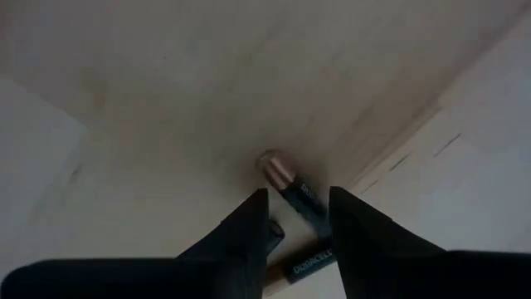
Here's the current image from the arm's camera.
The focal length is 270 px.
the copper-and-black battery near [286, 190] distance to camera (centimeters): 10
